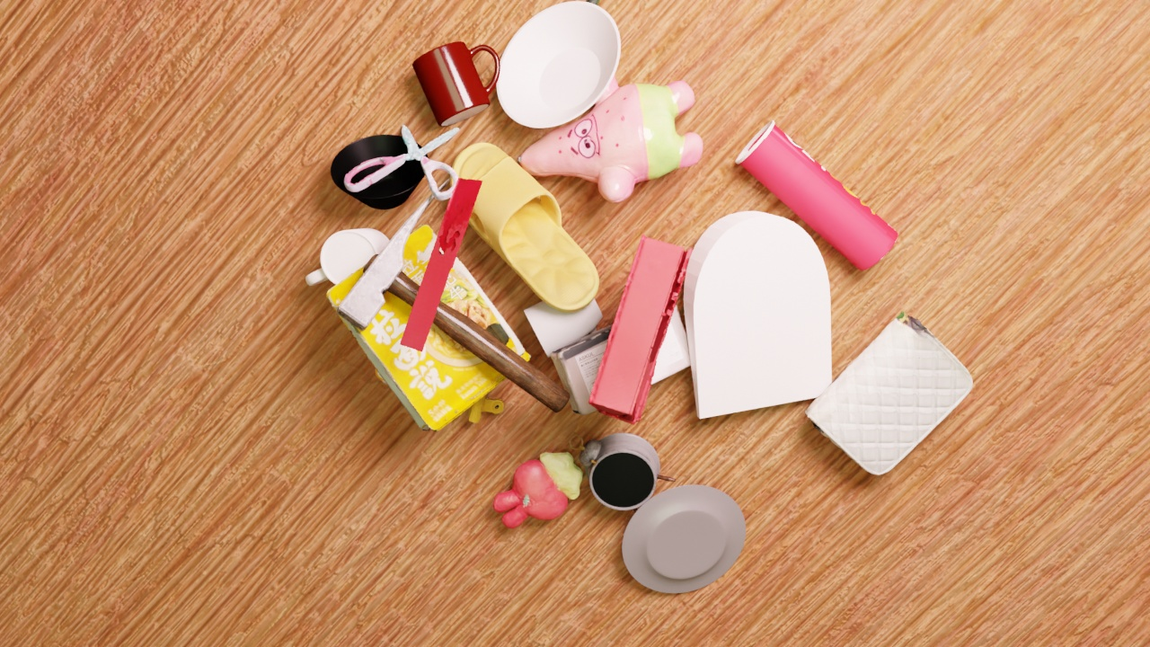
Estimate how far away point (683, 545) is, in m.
1.140
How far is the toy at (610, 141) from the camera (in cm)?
105.4
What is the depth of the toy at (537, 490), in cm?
114.7
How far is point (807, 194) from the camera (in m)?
1.038
